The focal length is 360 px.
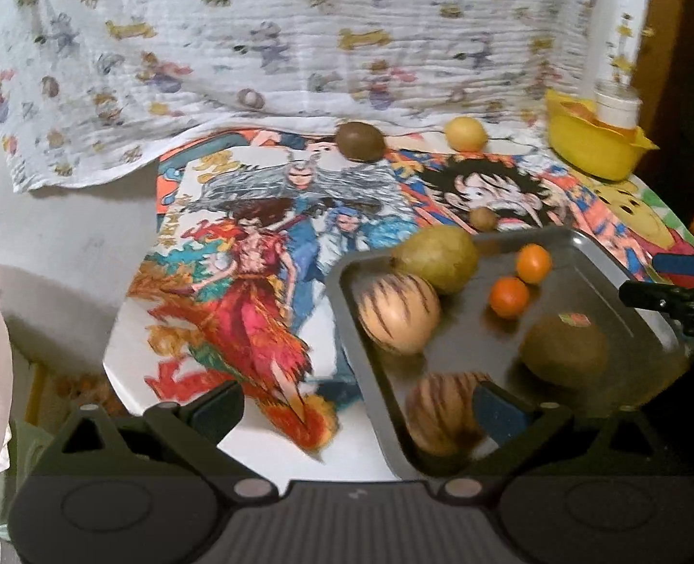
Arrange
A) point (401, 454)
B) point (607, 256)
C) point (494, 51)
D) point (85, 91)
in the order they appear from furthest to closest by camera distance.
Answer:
point (494, 51)
point (85, 91)
point (607, 256)
point (401, 454)

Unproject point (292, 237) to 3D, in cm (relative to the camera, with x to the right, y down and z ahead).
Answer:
(-4.8, -4.0, 31.6)

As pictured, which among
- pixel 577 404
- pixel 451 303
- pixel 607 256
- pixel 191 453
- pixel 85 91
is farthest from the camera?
pixel 85 91

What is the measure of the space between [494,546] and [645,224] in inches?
22.59

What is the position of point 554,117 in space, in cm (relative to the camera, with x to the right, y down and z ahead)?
(34.3, -27.9, 47.9)

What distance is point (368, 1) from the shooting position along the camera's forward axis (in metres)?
0.361

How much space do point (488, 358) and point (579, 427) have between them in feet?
0.553

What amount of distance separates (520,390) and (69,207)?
0.679 metres

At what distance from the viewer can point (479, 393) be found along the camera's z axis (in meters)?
0.124

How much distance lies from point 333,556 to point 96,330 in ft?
2.835

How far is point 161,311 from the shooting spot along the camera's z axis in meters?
0.207

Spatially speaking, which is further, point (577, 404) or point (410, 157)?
point (410, 157)

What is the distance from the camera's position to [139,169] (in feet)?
1.550

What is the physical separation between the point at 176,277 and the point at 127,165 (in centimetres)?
29.4

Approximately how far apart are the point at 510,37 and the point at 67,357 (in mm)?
1172

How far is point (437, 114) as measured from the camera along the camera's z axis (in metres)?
0.516

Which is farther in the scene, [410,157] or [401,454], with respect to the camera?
[410,157]

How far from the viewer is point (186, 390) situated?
16.7 centimetres

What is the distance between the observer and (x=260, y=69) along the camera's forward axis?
15.92 inches

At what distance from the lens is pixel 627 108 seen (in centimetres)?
37.5

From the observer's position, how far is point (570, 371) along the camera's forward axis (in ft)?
0.643

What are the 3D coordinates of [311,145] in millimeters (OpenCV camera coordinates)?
(-48, -184, 457)

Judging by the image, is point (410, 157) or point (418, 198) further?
point (410, 157)
